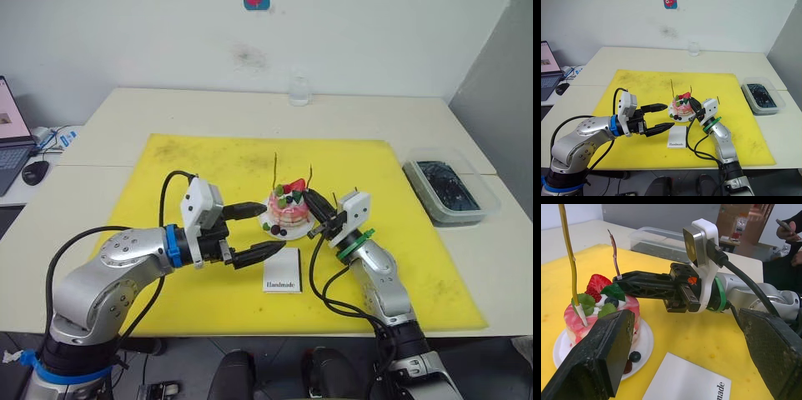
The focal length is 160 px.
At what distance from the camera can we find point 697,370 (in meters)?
0.196

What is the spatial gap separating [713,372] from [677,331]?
0.079 meters

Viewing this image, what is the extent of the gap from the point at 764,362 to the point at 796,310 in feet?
0.619

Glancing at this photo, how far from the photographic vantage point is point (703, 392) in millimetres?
177

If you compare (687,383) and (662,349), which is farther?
(662,349)

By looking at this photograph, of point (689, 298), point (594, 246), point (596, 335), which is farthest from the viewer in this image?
point (594, 246)

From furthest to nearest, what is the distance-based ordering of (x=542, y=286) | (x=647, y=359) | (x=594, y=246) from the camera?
(x=594, y=246), (x=542, y=286), (x=647, y=359)

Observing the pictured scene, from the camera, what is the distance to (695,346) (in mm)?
235

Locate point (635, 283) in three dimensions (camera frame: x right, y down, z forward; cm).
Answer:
(-4.1, -2.1, 18.1)

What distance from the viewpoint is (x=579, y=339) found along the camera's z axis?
0.152m

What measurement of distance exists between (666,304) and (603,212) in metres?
0.849

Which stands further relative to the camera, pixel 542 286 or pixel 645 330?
pixel 542 286

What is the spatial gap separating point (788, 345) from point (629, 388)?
16.9 centimetres

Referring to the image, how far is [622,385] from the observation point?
0.179 m

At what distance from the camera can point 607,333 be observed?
0.216 feet

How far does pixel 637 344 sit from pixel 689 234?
0.472 ft

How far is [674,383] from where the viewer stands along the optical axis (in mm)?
180

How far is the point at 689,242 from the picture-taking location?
0.173 meters

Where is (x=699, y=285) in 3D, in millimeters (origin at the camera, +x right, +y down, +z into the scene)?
(33, -20, 197)

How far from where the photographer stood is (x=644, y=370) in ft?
0.645

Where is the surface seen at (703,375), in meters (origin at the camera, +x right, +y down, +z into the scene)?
(0.037, 0.088, 0.192)

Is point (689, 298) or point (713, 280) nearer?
point (689, 298)

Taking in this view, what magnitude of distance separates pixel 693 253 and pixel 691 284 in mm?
37
